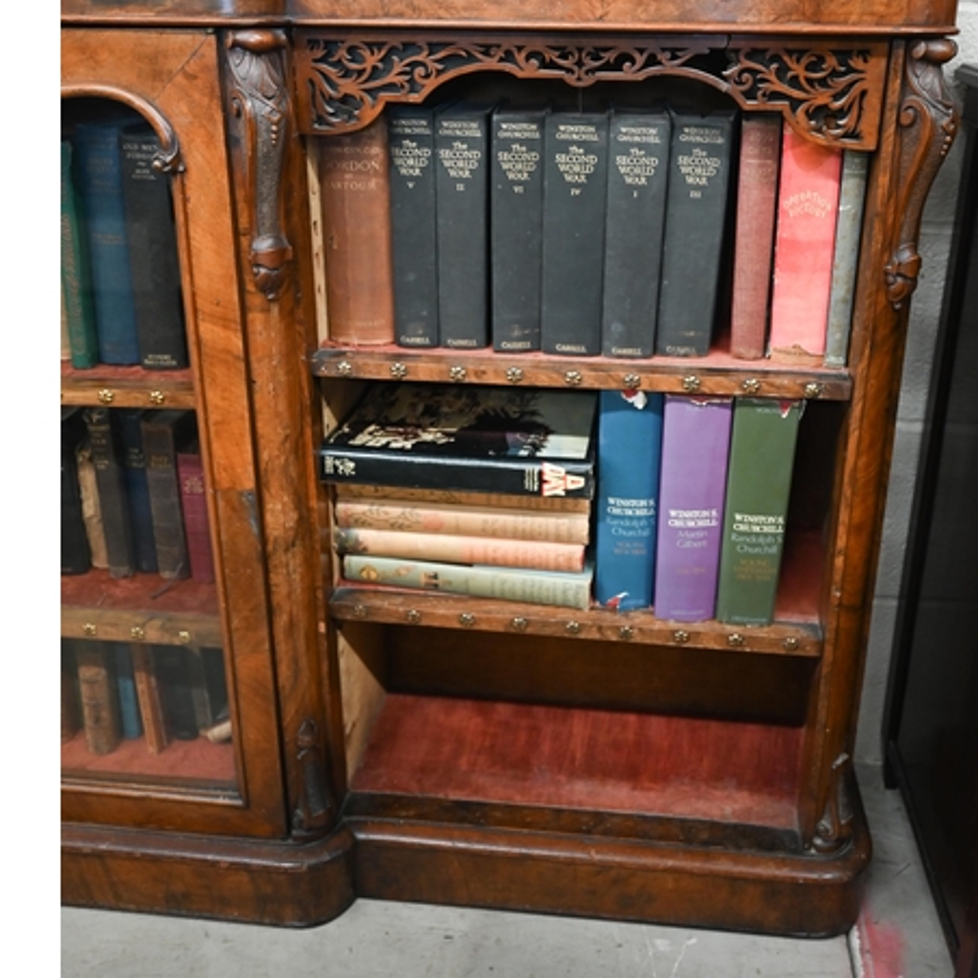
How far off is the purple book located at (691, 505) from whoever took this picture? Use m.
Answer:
1.6 m.
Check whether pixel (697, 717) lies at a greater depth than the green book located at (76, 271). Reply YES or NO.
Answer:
YES.
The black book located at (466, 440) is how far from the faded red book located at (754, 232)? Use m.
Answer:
0.3 m.
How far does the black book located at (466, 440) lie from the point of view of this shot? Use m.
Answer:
1.6 m.
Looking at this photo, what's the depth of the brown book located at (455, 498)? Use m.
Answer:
1.7 m.
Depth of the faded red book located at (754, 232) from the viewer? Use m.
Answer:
1.5 m.
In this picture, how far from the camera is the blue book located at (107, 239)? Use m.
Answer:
1.5 m.
